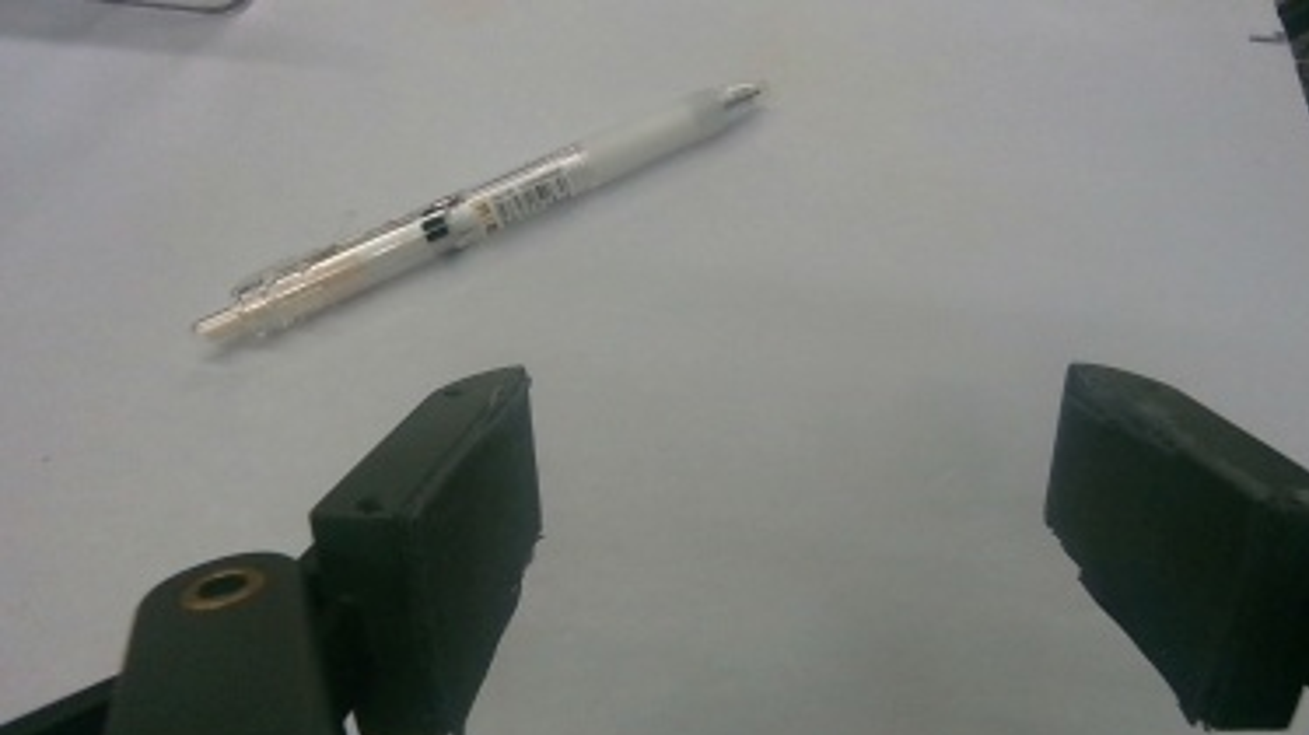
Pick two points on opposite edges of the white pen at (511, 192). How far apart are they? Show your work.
Actual span ≈ 14.8 cm
Endpoints: (199, 333), (755, 84)
Apparent span = sqrt((755 - 199)^2 + (333 - 84)^2) = 609 px
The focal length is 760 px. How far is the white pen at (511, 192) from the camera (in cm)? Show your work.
Distance from the camera = focal length * actual span / apparent span = 760 * 14.8 / 609 = 18.5 cm
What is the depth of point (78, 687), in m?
0.129
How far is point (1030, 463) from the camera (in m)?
0.152
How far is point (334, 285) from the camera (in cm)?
17.5
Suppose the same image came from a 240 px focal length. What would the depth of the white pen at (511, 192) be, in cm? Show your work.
Distance from the camera = focal length * actual span / apparent span = 240 * 14.8 / 609 = 5.8 cm
